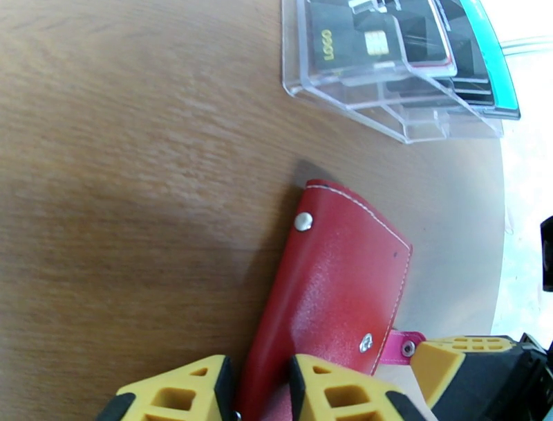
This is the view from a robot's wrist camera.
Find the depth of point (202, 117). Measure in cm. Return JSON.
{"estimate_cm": 8.5}
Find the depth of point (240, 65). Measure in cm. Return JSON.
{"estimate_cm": 9.1}
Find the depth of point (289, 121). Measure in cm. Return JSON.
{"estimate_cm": 10.3}
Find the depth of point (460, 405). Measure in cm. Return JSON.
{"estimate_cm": 9.2}
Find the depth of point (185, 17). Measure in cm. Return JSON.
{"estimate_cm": 7.9}
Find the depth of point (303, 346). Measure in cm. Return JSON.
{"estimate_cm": 8.8}
